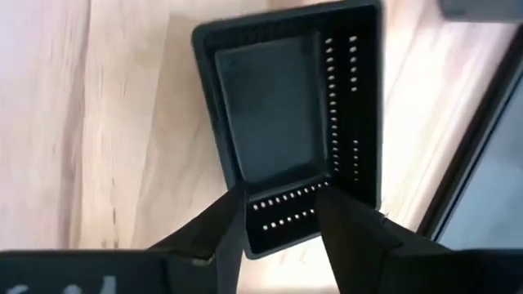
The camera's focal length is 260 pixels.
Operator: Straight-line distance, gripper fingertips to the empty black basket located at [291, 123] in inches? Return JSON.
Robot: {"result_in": 5.0}
